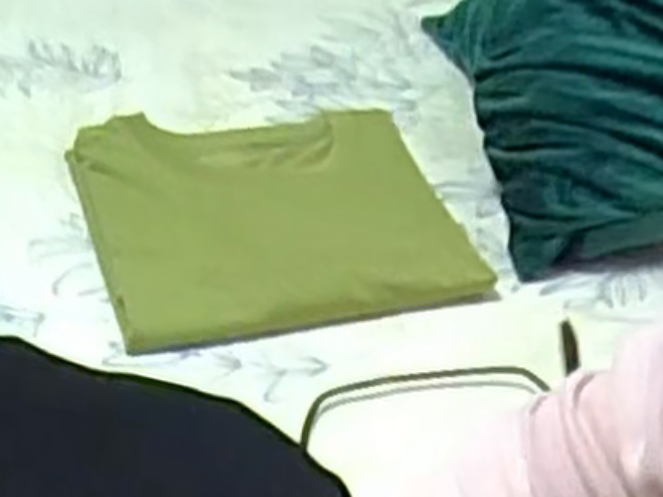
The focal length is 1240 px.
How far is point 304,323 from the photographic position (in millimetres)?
872

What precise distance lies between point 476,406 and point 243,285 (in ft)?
0.62

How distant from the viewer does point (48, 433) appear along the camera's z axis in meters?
0.63

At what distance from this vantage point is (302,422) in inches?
32.10

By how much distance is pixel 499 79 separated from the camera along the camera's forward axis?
3.480 feet

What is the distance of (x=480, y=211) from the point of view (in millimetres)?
1024

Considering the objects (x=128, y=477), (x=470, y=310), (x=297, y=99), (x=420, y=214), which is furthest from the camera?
(x=297, y=99)

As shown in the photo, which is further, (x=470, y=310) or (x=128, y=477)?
(x=470, y=310)

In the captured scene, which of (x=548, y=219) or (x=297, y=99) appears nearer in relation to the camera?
(x=548, y=219)

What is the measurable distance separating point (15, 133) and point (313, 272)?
328mm

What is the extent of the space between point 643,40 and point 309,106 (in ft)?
1.00

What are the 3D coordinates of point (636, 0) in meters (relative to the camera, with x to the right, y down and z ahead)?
(0.256, -0.208, 1.031)

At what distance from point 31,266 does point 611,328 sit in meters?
0.42

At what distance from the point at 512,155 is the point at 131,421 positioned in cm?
47.2

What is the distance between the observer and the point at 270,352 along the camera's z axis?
848 millimetres

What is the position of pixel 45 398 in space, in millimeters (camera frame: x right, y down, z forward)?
(-149, 78, 657)

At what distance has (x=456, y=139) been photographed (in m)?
1.11

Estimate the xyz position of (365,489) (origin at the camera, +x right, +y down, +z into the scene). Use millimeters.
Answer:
(22, 156, 804)

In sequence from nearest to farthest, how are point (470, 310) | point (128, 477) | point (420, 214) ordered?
point (128, 477) < point (470, 310) < point (420, 214)

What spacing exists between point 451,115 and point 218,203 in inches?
11.12

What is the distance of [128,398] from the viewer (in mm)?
646

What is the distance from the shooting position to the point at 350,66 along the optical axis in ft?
4.08
